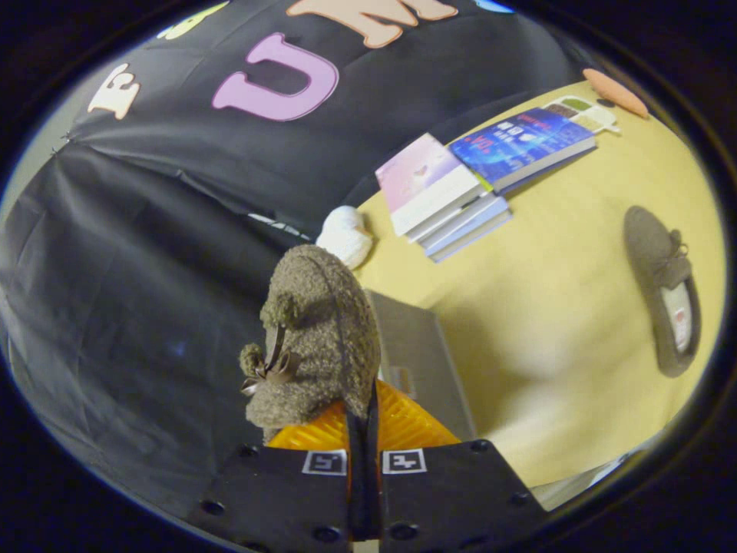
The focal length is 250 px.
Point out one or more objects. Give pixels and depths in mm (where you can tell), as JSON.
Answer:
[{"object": "blue book", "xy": [523, 146], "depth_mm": 307}, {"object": "fuzzy brown shoe", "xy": [316, 338]}, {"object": "yellow table", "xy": [558, 346], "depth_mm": 238}, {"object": "storage box", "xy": [416, 361], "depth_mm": 262}]

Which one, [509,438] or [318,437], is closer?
[318,437]

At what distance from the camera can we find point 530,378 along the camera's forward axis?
24.6cm

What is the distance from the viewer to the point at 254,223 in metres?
0.802

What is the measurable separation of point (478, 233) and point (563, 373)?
27.7 cm

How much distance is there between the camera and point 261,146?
611 mm

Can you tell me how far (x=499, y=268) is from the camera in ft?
1.137

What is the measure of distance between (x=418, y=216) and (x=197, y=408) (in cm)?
67.8

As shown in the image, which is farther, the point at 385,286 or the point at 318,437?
the point at 385,286

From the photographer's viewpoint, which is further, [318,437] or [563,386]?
[563,386]

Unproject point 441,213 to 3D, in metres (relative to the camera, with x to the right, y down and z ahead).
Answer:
(0.111, -0.109, 0.361)

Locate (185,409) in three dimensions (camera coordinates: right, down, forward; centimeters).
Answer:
(-43.7, 35.8, 39.6)

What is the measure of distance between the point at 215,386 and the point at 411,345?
523mm

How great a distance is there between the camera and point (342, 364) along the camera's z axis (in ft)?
0.371

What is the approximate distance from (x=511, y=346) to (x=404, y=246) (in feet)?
1.024

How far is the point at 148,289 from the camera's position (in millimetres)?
460

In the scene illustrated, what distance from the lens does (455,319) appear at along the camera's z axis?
1.204 ft

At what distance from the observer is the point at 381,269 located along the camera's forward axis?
0.538 m
